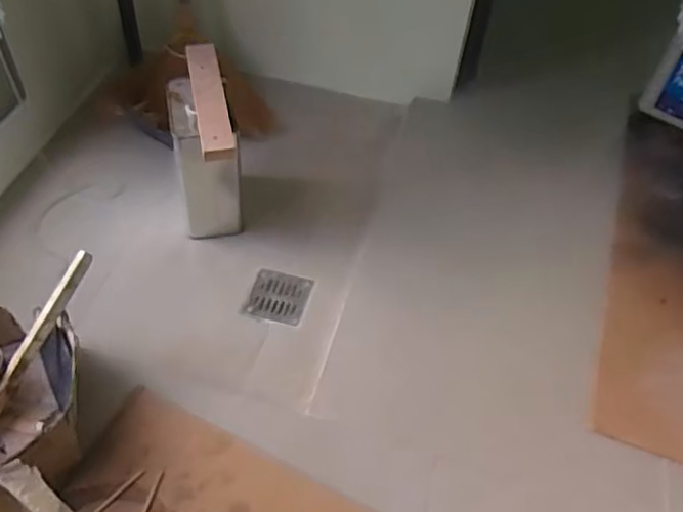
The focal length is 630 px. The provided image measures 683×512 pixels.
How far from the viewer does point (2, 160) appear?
44.21 inches

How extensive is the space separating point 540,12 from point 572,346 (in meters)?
1.250

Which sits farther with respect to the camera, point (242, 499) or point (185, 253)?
point (185, 253)

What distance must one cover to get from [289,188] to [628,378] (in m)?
0.705

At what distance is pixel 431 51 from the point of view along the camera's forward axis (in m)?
1.371

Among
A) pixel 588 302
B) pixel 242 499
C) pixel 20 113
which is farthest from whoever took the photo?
pixel 20 113

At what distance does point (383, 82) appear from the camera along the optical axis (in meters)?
1.455

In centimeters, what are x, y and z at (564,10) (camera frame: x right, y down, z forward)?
(64.6, -71.2, 187.8)

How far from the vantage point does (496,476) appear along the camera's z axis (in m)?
0.884

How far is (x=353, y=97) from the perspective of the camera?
148.4 centimetres

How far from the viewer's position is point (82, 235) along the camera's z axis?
1.100m

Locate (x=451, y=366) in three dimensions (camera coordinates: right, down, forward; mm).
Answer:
(163, 165, 958)

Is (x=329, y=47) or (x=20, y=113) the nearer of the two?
(x=20, y=113)

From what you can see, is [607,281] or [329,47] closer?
[607,281]

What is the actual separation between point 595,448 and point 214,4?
114.7 cm

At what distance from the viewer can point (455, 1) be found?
1279mm

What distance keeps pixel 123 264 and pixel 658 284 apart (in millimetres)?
902

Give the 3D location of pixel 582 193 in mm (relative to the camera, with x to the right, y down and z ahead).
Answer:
(454, -119, 1227)

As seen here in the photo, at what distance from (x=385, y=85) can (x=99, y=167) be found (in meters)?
0.662

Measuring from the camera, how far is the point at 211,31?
1.424 meters

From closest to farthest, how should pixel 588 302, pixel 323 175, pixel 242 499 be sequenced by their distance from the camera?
1. pixel 242 499
2. pixel 588 302
3. pixel 323 175

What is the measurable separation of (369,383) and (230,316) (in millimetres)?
256

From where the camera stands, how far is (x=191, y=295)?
105.3 centimetres
